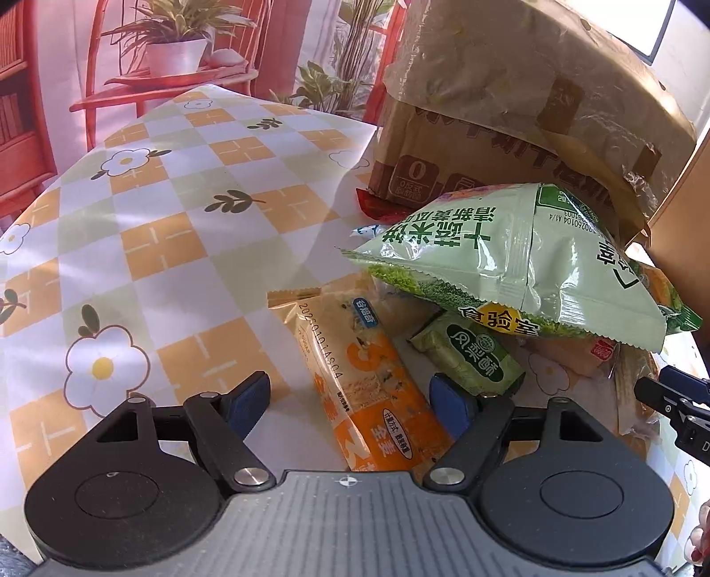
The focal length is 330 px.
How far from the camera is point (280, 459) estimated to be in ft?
0.460

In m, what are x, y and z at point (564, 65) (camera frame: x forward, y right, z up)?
(0.156, 0.158, 0.172)

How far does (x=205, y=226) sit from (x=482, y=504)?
0.771 feet

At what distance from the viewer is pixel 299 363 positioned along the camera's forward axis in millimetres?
175

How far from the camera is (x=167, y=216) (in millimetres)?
220

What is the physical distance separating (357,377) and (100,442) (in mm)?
101

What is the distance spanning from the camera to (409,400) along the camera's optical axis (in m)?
0.135

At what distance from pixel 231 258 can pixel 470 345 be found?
16.1cm

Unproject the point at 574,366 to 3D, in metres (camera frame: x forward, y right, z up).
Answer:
(0.204, 0.170, -0.049)

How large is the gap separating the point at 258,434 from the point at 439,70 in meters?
0.258

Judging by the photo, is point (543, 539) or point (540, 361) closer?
point (543, 539)

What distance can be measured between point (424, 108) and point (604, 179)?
14.9cm

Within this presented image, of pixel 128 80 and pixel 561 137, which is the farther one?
pixel 128 80

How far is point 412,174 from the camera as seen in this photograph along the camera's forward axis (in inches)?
10.25

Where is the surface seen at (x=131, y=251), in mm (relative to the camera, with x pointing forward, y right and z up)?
(193, -151, 34)

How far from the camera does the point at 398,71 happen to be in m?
0.208

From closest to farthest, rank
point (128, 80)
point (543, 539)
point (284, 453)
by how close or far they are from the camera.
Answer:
point (543, 539) < point (284, 453) < point (128, 80)

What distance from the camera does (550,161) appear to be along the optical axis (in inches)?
8.67

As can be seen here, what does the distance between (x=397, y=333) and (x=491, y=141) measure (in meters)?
0.169

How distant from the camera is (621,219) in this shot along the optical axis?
19.7cm

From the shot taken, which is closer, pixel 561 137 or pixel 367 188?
pixel 561 137

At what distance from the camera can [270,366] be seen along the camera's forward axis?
0.170 meters

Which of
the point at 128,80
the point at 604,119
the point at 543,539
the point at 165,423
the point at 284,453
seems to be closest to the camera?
the point at 543,539
